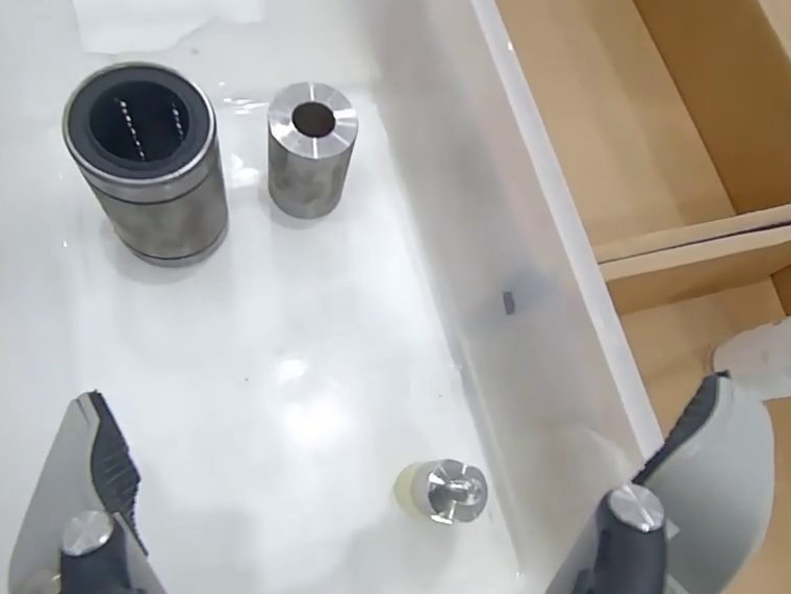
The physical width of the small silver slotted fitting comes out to 2.5 cm.
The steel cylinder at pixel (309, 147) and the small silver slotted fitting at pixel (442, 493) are 15.0 cm apart.
